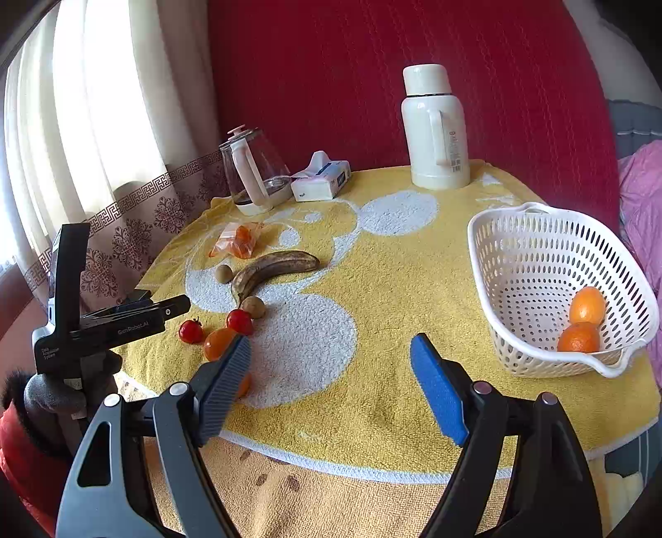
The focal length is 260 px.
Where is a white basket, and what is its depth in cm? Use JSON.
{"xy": [532, 253], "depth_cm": 19.4}
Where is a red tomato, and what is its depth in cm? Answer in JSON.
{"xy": [240, 322], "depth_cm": 24.8}
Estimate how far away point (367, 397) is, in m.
0.169
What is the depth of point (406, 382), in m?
0.172
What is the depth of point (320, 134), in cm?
86.4
